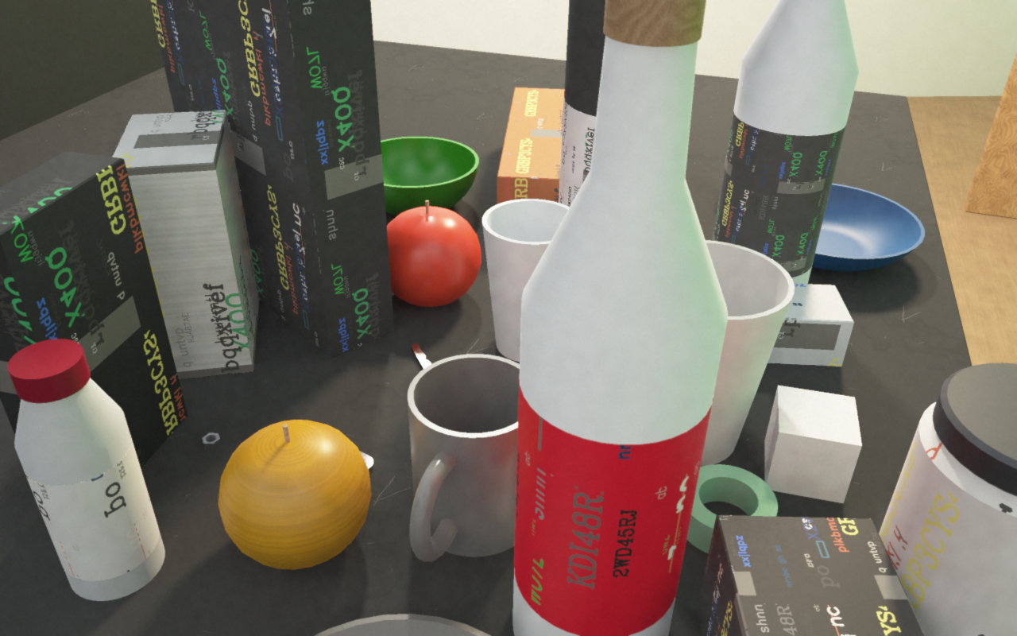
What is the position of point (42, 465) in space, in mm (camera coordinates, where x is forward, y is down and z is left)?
(373, 65, 205)

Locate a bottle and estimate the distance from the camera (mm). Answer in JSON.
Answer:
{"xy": [83, 473], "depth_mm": 380}

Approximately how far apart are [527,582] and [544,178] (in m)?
0.416

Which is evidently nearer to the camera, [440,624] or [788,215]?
[440,624]

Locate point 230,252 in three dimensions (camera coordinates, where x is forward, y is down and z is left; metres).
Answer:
(0.531, -0.041, 0.175)

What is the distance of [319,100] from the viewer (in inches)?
19.82

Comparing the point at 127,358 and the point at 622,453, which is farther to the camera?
the point at 127,358

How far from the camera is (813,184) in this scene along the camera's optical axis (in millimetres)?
582

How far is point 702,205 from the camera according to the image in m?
0.815

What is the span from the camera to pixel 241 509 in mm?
406

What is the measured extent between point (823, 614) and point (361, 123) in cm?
37.7

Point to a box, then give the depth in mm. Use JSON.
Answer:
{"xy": [195, 238], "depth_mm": 521}

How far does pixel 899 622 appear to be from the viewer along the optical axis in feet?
1.110

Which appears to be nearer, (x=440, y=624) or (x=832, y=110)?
(x=440, y=624)

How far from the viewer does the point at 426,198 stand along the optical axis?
741 millimetres

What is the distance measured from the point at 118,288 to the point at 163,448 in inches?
4.44

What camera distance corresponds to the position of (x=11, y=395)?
43.0cm

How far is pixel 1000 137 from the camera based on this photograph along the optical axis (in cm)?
246.0

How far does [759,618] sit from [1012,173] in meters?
2.627
